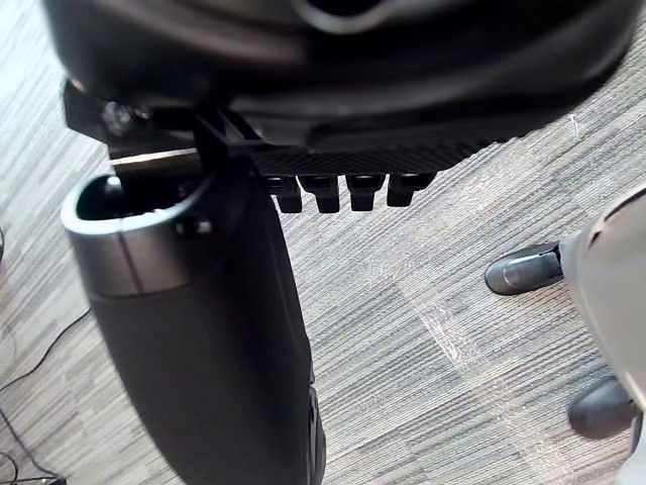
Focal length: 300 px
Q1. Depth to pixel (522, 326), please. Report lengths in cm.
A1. Maybe 50 cm.

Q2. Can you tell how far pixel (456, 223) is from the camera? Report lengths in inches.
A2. Maybe 21 in.

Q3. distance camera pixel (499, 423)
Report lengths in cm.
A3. I'd say 51 cm.

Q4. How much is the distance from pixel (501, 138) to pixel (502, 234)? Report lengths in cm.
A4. I get 51 cm.

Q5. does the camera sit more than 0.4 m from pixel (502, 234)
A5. Yes

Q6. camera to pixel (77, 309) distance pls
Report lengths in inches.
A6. It's about 35 in away.

